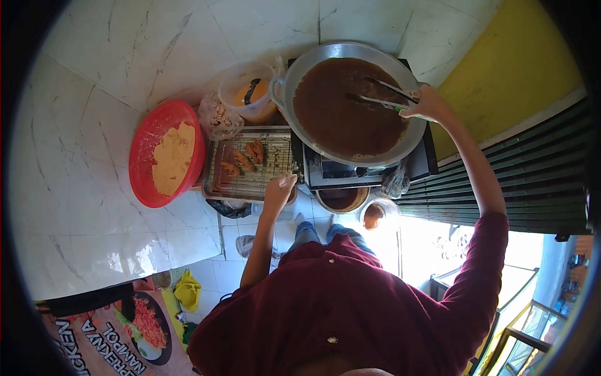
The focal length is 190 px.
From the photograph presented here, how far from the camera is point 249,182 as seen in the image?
2.344 feet

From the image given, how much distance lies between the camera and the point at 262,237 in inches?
16.62

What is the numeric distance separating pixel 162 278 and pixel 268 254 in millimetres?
1561

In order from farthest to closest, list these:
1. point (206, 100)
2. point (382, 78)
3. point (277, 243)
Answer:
point (277, 243)
point (206, 100)
point (382, 78)

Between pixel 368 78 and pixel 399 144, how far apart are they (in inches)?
9.21

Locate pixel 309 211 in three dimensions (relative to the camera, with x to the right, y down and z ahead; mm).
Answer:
(33, 195, 1373)

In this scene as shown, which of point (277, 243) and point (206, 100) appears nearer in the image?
point (206, 100)

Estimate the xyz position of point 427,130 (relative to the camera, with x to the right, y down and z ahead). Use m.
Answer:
(0.388, -0.170, 0.505)

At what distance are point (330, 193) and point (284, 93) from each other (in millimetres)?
998

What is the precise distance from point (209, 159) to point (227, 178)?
10.9 cm

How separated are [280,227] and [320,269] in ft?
3.74

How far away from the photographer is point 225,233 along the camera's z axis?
1411 millimetres

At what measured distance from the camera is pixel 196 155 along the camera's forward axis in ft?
1.91

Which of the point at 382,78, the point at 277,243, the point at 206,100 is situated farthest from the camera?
the point at 277,243

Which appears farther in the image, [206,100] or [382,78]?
[206,100]

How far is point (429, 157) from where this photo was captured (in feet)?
1.64

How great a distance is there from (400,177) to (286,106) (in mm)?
457

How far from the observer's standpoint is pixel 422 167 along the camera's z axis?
0.54 m

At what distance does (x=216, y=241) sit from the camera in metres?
1.32

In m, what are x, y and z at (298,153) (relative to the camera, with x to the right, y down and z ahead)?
(-0.019, -0.086, 0.539)

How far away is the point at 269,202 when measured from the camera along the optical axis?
0.45m

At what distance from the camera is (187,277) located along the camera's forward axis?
1352mm
